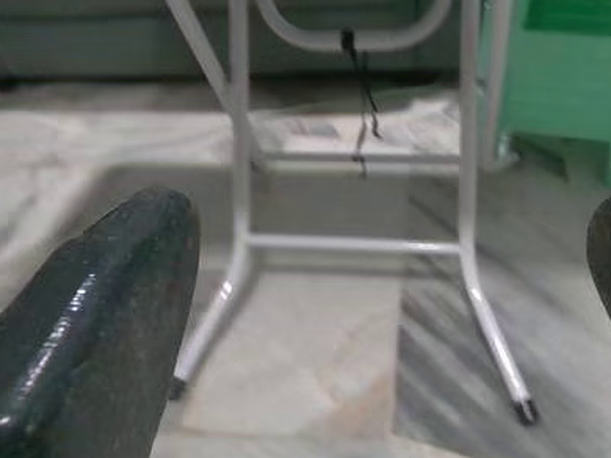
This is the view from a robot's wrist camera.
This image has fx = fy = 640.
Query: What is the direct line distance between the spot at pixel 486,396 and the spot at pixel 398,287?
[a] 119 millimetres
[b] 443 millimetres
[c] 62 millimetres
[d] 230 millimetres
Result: d
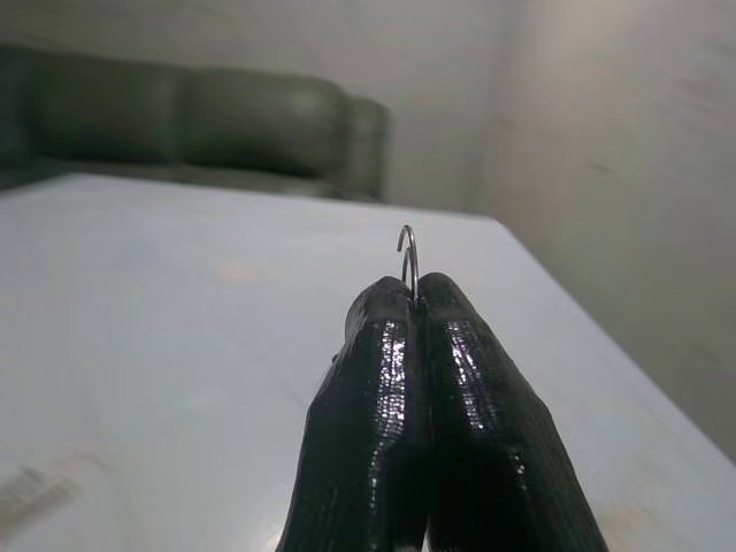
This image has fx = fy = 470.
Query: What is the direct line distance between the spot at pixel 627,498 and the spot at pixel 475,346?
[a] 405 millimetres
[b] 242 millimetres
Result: b
